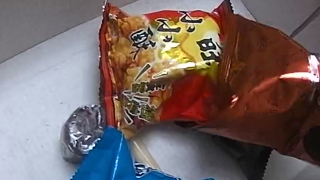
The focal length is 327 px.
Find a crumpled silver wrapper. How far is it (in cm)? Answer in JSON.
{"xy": [81, 131], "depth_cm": 20.0}
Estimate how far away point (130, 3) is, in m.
0.273
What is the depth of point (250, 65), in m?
0.181
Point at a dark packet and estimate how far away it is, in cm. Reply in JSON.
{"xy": [243, 164], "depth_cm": 23.8}
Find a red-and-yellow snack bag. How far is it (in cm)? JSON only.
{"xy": [157, 61], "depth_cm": 19.7}
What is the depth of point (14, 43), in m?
0.222
